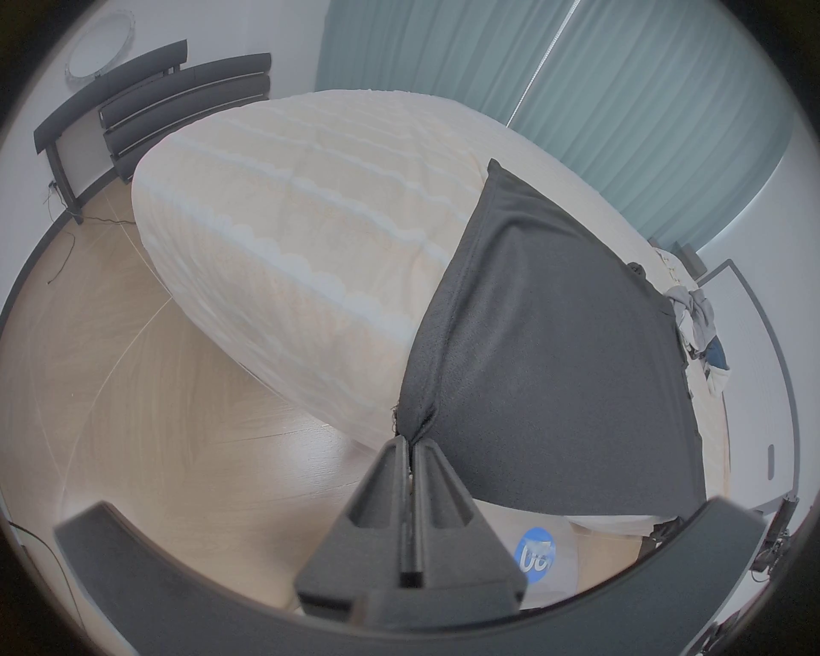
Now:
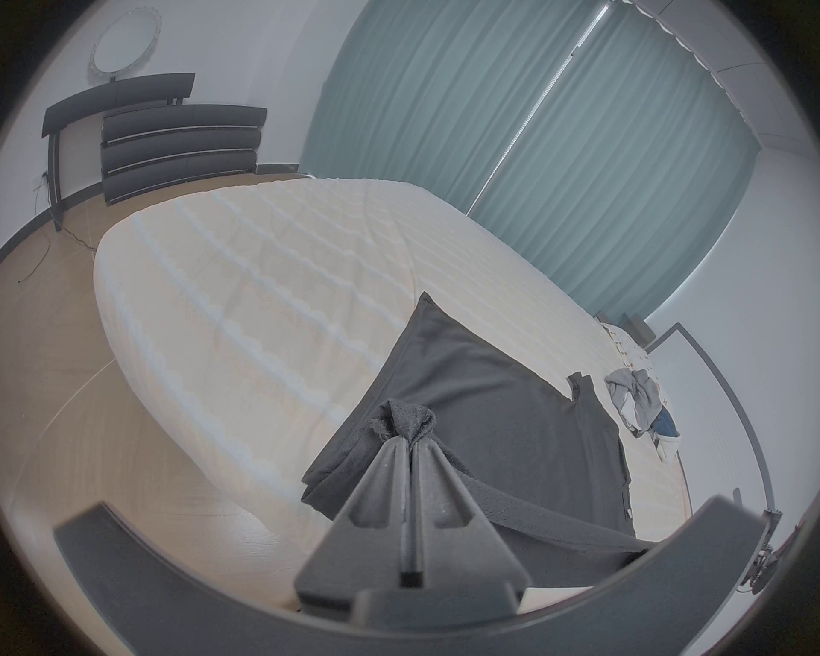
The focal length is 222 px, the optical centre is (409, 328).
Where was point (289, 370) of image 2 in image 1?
[376, 212]
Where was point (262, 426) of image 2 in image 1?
[354, 258]
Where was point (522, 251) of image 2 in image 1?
[568, 167]
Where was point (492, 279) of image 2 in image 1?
[548, 178]
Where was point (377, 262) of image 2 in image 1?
[436, 146]
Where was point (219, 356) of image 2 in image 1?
[295, 204]
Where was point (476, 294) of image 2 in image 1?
[537, 185]
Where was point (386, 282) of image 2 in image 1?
[450, 160]
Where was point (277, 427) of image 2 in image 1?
[372, 259]
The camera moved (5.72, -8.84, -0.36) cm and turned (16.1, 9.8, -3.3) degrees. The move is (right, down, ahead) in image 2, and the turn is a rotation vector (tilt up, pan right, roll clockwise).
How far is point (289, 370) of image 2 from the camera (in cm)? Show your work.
Same point in image 1: (376, 212)
Lens distortion: too large to triangulate
Depth ≈ 18.9 cm
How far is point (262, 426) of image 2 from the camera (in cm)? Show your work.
Same point in image 1: (354, 258)
Lens distortion: too large to triangulate
Depth ≈ 15.0 cm
